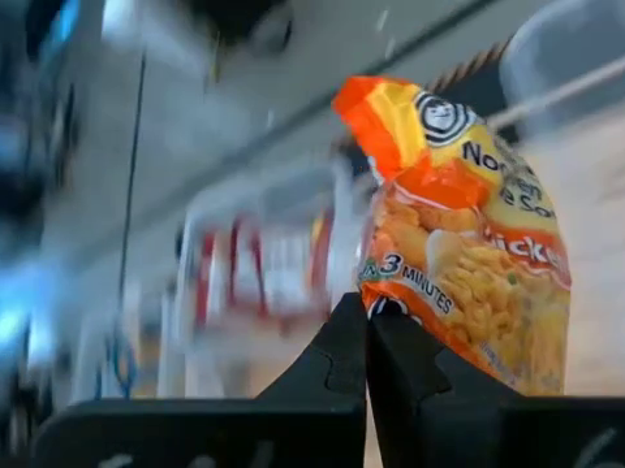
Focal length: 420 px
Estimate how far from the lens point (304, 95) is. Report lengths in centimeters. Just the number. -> 208.1
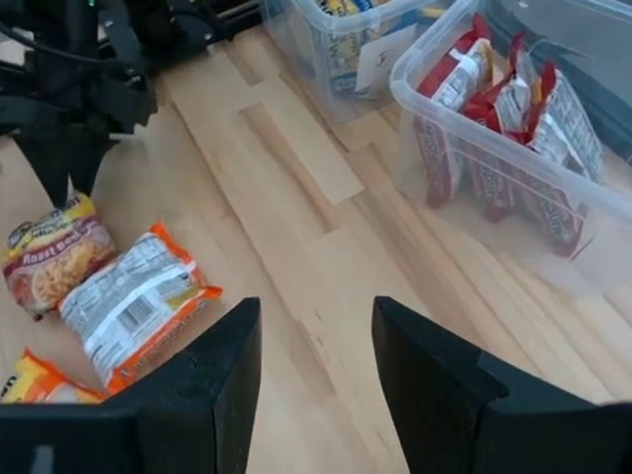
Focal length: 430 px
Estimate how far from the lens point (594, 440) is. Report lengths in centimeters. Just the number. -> 4.4
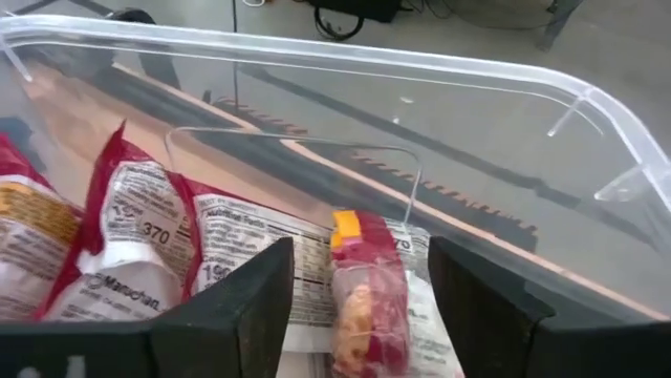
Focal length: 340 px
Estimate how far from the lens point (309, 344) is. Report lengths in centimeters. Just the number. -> 13.6
